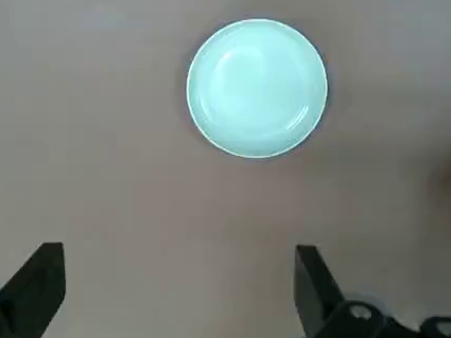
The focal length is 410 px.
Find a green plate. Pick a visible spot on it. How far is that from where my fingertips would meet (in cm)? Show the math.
Where the fingertips would meet: pixel (181, 252), depth ≈ 15.6 cm
Green plate: pixel (257, 87), depth ≈ 60.8 cm
Forward = object depth - fingertip depth = 60.8 - 15.6 = 45.2 cm
Right of the fingertips ≈ 8.8 cm
Down from the fingertips ≈ -9.8 cm
Distance = sqrt(forward^2 + right^2 + down^2) = sqrt(45.2^2 + 8.8^2 + (-9.8)^2) = 47.1 cm
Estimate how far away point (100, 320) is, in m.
0.701
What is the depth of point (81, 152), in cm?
65.3
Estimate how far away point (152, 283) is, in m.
0.681
